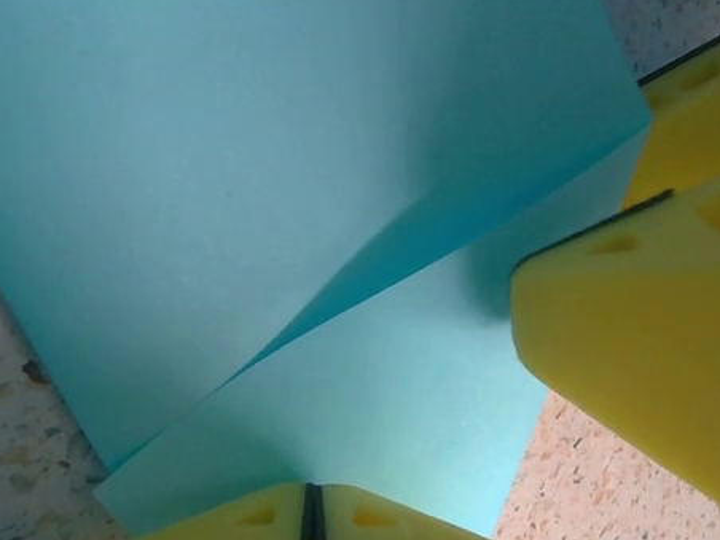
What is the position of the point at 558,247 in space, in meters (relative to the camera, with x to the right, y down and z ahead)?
(0.026, -0.003, 0.083)

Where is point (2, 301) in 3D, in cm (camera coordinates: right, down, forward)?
(-4.4, 0.4, 7.2)

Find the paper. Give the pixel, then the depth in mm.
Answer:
(276,144), 86 mm

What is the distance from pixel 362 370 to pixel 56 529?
0.160ft

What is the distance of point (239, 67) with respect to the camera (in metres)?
0.083

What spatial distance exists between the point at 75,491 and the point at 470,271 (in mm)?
67

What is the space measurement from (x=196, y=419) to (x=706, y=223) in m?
0.067

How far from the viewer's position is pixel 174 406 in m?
0.084

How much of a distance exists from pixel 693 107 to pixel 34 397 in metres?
0.104

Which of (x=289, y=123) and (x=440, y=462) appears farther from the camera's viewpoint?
(x=440, y=462)

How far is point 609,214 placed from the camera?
0.106m

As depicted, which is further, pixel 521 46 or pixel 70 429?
pixel 521 46

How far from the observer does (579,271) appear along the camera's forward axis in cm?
7.3

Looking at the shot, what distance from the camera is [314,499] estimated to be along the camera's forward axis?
0.265ft

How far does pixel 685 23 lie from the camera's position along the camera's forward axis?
14.7cm

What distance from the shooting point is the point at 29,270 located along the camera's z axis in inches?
2.87

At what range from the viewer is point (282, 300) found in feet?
0.294
